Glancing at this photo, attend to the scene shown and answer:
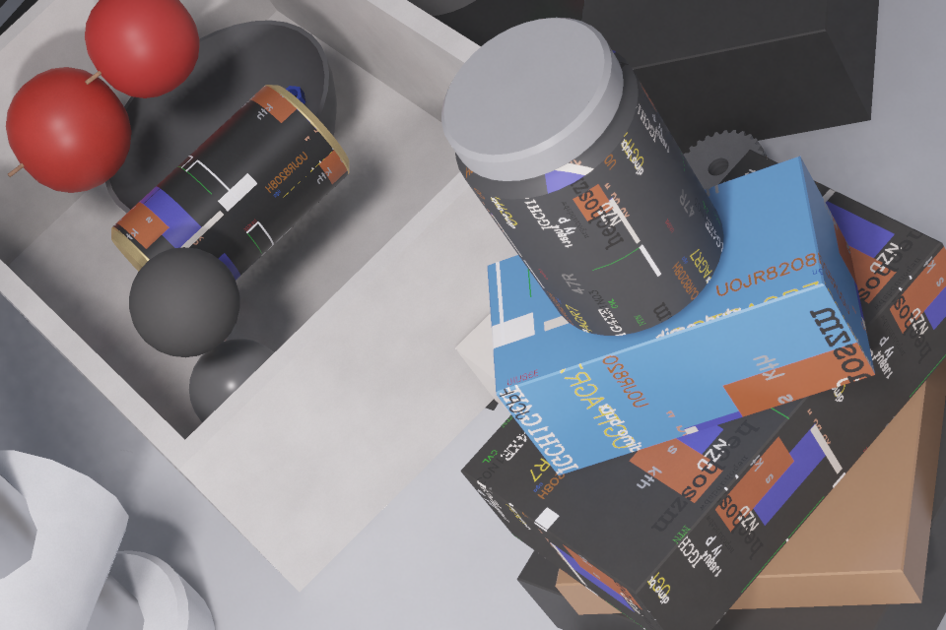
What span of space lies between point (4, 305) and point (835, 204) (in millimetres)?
630

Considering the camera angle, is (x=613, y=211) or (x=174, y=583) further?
(x=174, y=583)

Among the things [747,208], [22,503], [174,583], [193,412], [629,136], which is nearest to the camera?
[629,136]

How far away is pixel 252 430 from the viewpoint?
1163 mm

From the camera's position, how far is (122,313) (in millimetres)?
1415

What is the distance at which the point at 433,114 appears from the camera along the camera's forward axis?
54.80 inches

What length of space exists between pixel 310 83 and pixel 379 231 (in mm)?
120

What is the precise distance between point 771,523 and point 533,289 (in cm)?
13.7

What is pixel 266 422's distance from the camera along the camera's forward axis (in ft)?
3.83

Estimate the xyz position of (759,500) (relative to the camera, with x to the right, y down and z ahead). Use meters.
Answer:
(0.117, 0.076, 0.979)

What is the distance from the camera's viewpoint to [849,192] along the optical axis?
48.30 inches

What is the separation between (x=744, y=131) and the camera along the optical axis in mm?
1270

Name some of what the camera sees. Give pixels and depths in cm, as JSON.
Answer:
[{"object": "jar", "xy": [582, 176], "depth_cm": 87.2}, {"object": "can", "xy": [238, 186], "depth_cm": 127.0}]

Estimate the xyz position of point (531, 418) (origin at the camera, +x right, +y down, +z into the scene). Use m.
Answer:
(0.024, 0.042, 0.973)

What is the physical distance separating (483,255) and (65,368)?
1.083ft

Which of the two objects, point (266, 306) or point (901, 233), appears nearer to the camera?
point (901, 233)

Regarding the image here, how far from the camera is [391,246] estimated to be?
46.18 inches

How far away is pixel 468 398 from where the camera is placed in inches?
48.80
